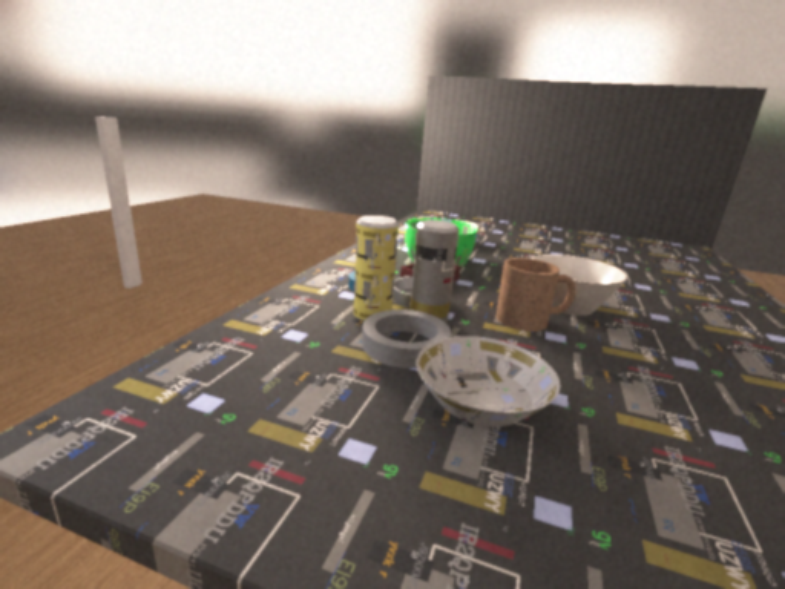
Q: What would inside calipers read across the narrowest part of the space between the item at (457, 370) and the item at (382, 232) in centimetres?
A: roughly 12.0 cm
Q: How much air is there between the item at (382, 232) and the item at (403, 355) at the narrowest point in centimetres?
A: roughly 1.1 cm
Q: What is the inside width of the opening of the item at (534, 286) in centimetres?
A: roughly 6.4 cm
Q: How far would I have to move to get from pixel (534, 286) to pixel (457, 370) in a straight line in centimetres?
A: roughly 17.4 cm
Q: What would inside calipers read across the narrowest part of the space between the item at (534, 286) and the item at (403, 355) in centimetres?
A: roughly 10.6 cm
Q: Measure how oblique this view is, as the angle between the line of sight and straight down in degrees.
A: roughly 69°
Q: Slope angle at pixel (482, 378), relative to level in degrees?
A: roughly 0°
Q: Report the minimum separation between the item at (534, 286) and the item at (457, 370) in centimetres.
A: roughly 11.5 cm
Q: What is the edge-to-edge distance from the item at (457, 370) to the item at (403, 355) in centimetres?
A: roughly 0.9 cm
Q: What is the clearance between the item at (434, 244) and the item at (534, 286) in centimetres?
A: roughly 7.3 cm
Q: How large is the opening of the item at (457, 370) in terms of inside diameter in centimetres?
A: roughly 13.4 cm
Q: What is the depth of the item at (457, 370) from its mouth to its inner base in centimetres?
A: roughly 2.8 cm
